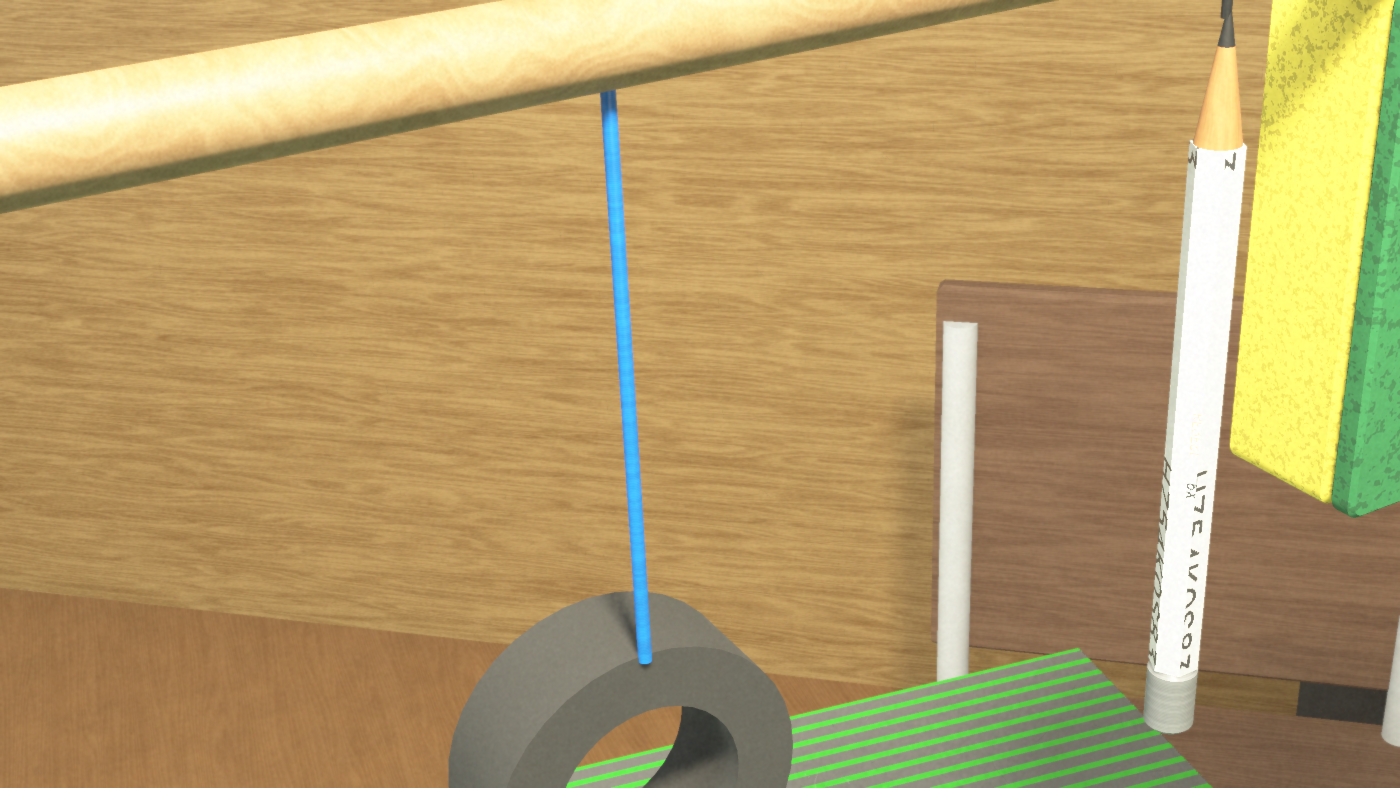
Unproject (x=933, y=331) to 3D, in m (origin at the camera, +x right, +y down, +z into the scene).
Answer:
(0.282, -0.075, 2.184)

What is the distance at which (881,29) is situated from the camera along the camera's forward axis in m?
0.247

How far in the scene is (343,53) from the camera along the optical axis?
21.0cm

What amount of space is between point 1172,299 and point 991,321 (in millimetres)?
143

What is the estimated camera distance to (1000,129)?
80.90 inches

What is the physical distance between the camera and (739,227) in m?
2.188

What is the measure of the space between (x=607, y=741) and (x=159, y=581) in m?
0.771

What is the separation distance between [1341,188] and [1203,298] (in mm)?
51

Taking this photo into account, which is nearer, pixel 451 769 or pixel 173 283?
pixel 451 769

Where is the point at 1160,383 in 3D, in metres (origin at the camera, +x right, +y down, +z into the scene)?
(0.370, -0.008, 1.455)

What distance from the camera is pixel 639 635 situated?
26.9 centimetres

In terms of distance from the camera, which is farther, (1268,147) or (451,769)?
(1268,147)

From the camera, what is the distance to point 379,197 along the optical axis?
229.4 cm

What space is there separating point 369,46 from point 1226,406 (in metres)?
1.322

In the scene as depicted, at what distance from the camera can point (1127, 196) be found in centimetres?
205.2

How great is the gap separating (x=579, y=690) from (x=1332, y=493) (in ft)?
0.552

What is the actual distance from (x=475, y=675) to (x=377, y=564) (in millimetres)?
216

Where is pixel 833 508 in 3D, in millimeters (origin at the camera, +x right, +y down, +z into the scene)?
(172, 147, 2326)

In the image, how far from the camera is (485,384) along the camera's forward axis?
2376 millimetres

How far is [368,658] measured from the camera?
253.7 cm

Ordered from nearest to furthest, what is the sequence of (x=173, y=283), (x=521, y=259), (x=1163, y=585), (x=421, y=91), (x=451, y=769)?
(x=421, y=91), (x=451, y=769), (x=1163, y=585), (x=521, y=259), (x=173, y=283)

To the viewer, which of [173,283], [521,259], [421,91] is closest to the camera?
[421,91]

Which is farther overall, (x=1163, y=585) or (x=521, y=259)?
(x=521, y=259)
